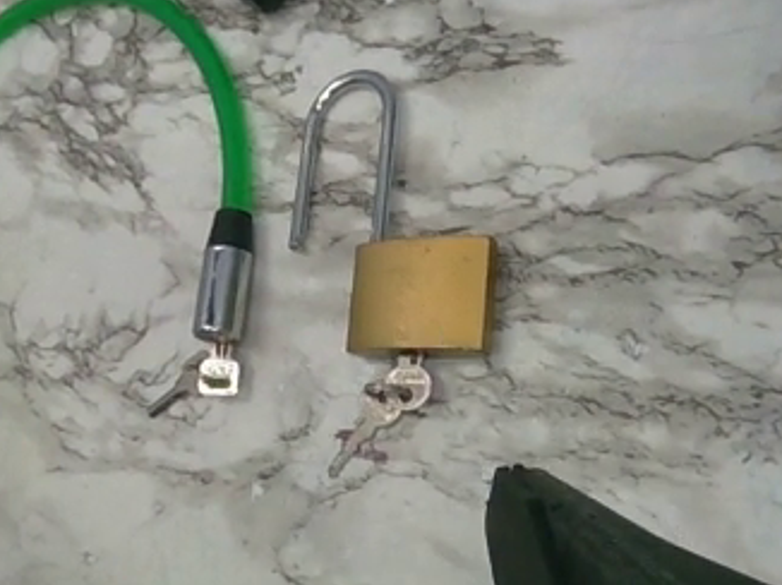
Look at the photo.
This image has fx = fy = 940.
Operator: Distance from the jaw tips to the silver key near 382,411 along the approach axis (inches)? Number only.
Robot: 5.9
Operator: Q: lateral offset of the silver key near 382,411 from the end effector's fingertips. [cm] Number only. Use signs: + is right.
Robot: +5.6
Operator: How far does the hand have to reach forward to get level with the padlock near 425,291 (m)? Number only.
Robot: 0.174
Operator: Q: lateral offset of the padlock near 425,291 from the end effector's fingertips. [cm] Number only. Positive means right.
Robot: +7.0
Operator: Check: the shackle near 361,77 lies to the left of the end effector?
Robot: No
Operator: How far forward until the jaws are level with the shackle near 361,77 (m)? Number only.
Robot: 0.276
